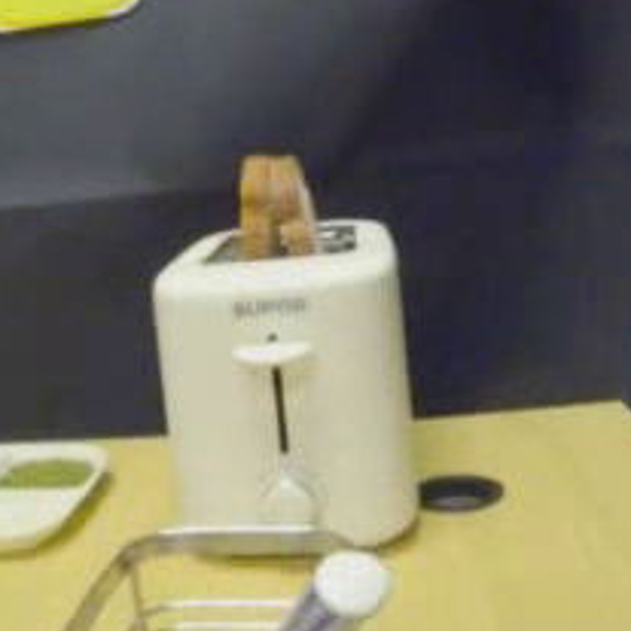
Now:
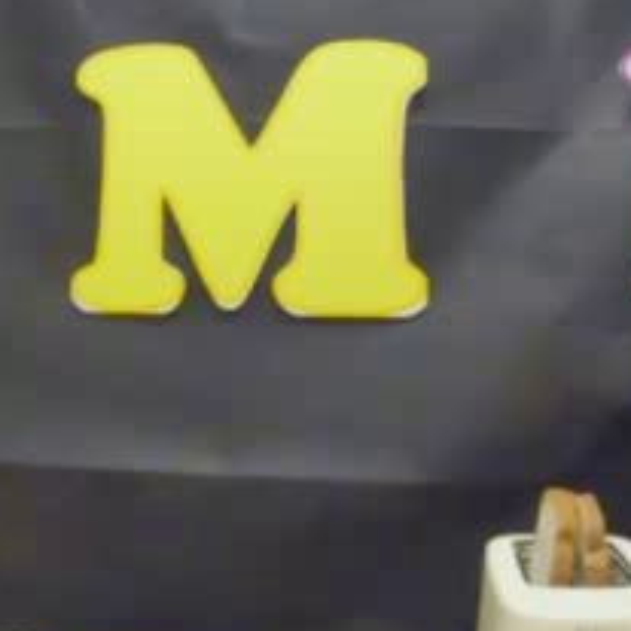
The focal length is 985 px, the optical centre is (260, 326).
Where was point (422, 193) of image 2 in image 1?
out of view
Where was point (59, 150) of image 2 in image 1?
out of view
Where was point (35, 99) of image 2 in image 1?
out of view
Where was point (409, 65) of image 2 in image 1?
out of view
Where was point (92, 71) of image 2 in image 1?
out of view
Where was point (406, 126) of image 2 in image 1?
out of view
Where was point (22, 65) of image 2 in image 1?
out of view
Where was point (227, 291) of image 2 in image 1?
out of view
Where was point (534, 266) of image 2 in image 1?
out of view
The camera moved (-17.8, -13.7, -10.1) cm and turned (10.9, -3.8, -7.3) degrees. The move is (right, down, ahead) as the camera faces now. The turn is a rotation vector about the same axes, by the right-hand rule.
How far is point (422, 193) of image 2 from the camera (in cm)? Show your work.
In image 1: out of view, so can't triangulate
Estimated depth ~ 92.7 cm
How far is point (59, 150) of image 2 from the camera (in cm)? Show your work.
In image 1: out of view, so can't triangulate
Estimated depth ~ 96.9 cm
